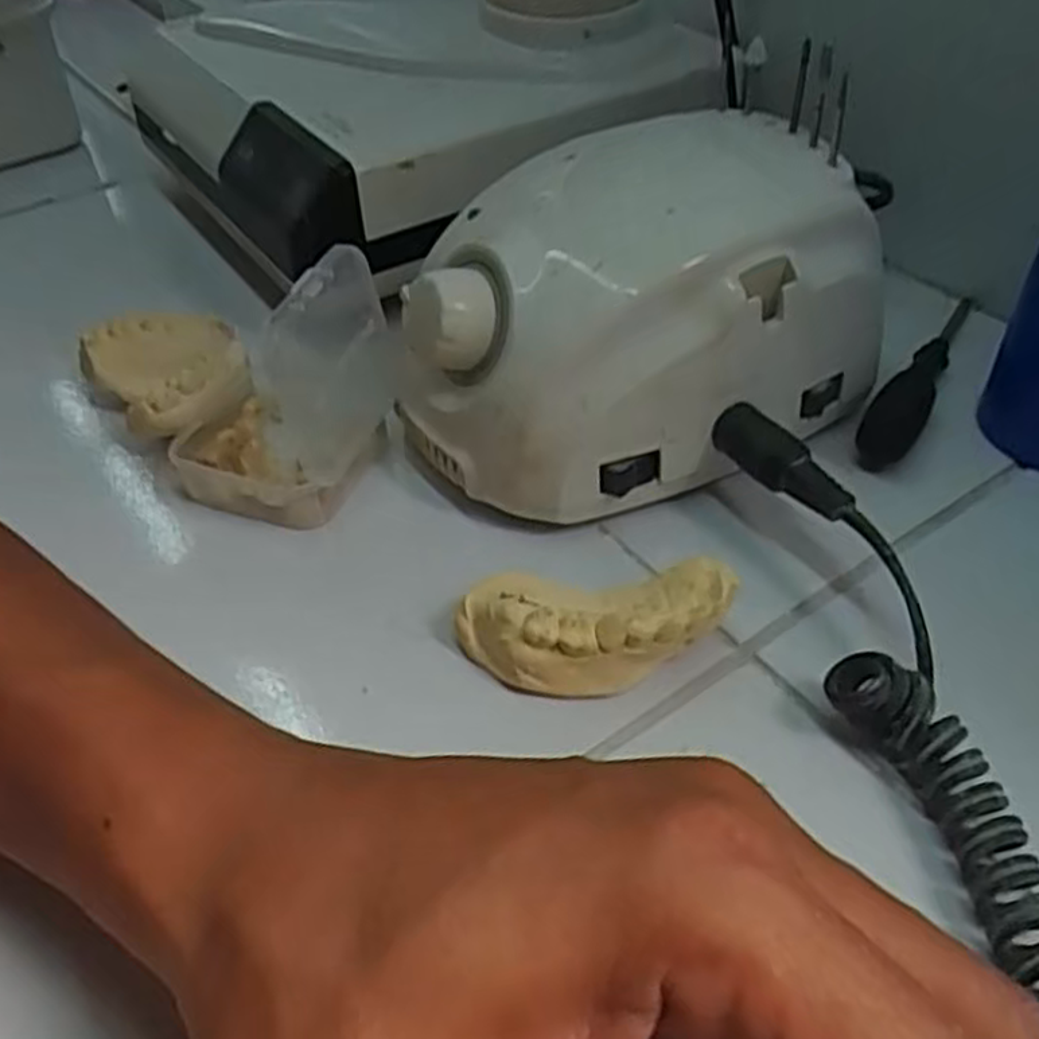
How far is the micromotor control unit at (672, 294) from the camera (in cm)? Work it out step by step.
Edges: (419, 275), (882, 275)
Real span parallel to the image plane ≈ 14.5 cm
Span in the image = 882 - 419 = 463 px
Focal length ≈ 950 px
Distance = focal length · real span / span in the image = 950 · 14.5 / 463 = 29.8 cm
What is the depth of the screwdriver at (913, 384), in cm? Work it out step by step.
Edges: (972, 303), (862, 468)
Real span parallel to the image plane ≈ 6.9 cm
Span in the image = √((972 - 862)² + (468 - 303)²) = 198 px
Distance = focal length · real span / span in the image = 950 · 6.9 / 198 = 33.1 cm
